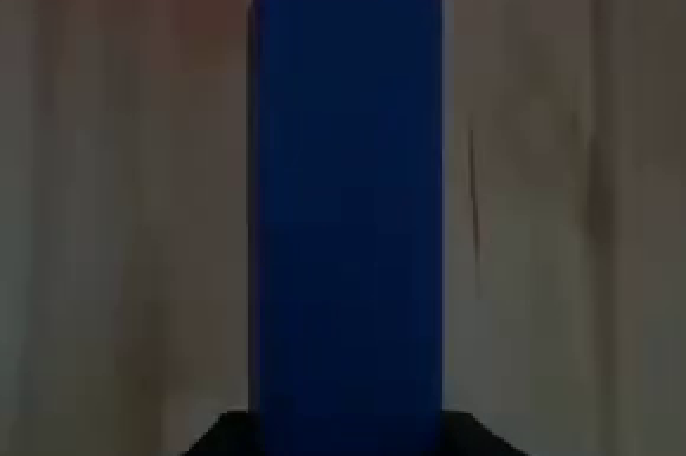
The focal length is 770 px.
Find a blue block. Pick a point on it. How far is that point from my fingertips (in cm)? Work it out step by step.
Where the fingertips would meet: pixel (346, 444), depth ≈ 10.9 cm
Blue block: pixel (346, 38), depth ≈ 9.2 cm
Forward = object depth − fingertip depth = 9.2 − 10.9 = -1.7 cm
Right of the fingertips ≈ -0.2 cm
Down from the fingertips ≈ -5.1 cm
Straight-line distance = √(forward² + right² + down²) = √((-1.7)² + (-0.2)² + (-5.1)²) = 5.4 cm
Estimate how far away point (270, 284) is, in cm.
9.2
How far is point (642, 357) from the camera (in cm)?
15.1
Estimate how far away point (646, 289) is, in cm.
15.2
